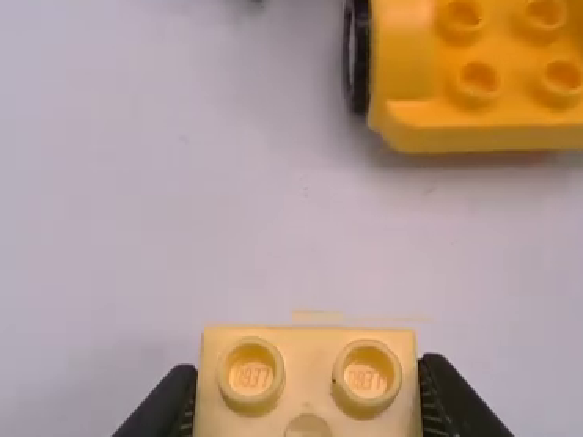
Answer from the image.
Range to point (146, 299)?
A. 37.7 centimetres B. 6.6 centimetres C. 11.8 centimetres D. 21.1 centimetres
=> C
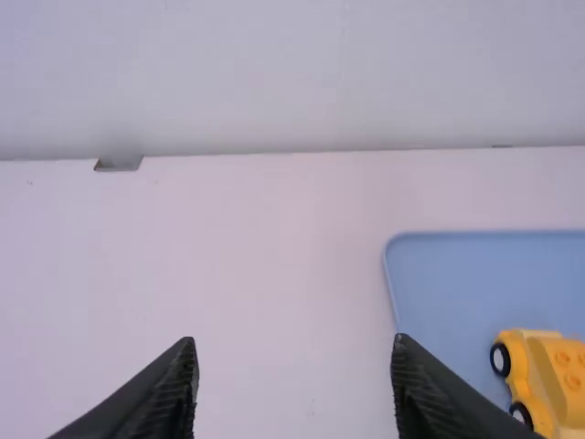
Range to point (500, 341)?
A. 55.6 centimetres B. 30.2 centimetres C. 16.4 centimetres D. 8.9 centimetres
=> B
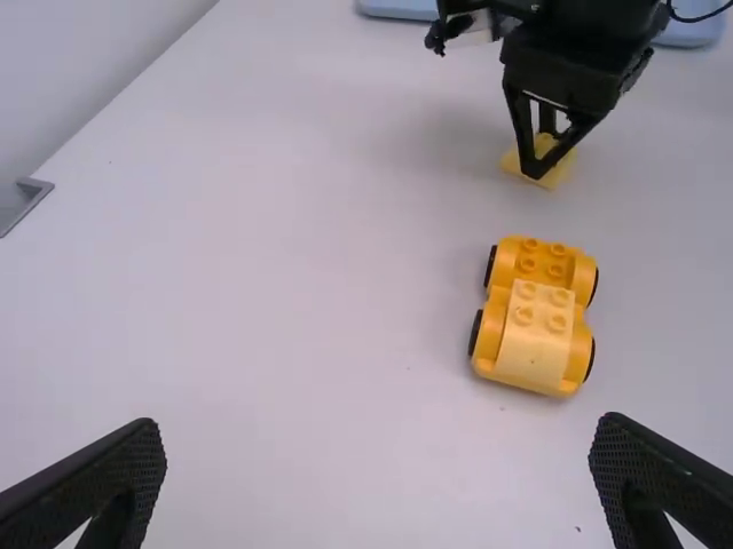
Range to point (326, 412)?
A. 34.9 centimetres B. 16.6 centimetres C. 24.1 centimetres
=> C
